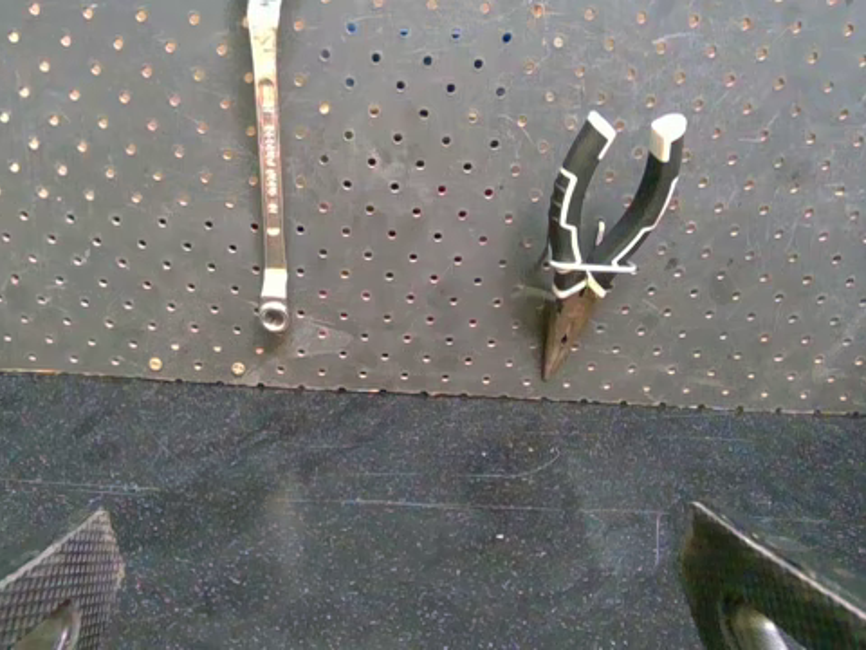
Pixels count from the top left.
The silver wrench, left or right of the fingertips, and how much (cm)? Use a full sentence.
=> Relative to the jaws, the side-to-side position of the silver wrench is 7.2 cm to the left.
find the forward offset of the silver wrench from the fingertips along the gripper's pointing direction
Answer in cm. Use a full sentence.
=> Depth-wise, along the approach, the silver wrench lies in front of the fingers by 22.8 cm.
